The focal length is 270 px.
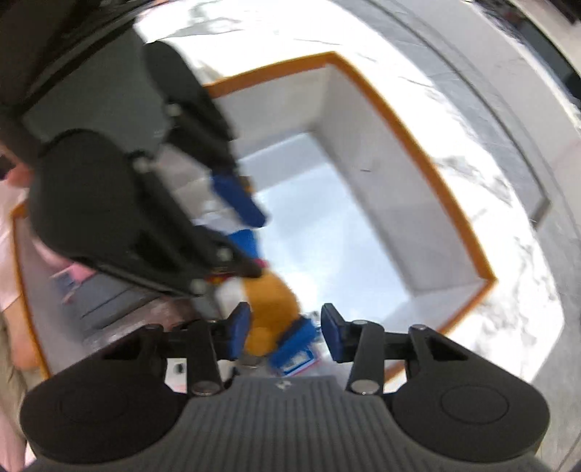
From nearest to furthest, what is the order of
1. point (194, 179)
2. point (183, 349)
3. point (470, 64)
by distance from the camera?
point (183, 349)
point (194, 179)
point (470, 64)

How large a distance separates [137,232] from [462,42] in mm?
1777

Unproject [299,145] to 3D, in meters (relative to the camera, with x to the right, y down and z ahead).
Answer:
(0.012, -0.116, 0.305)

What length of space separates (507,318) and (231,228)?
1.307 feet

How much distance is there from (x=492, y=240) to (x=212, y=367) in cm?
40.4

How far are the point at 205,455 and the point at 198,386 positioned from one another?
0.022 metres

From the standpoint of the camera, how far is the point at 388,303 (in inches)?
10.77

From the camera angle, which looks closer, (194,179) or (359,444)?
(359,444)

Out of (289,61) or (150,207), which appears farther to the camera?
(289,61)

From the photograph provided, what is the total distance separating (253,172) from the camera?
0.293 meters

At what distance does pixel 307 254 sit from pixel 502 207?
0.335 meters

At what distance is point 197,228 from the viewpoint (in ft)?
0.450

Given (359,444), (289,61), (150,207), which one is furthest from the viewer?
(289,61)

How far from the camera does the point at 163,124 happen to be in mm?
122

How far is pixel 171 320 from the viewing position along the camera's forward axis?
0.242 metres

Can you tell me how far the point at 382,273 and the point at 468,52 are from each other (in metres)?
1.599

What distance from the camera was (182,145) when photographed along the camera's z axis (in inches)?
6.53

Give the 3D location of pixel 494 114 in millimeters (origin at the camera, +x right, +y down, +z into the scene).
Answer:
(1109, -700, 1028)

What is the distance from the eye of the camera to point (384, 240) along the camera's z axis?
290 millimetres

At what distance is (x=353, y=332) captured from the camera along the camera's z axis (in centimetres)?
9.9

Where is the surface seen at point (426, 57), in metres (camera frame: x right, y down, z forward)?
(0.744, -1.012, 1.075)

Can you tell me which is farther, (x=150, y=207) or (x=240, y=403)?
(x=150, y=207)

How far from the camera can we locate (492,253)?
309 millimetres
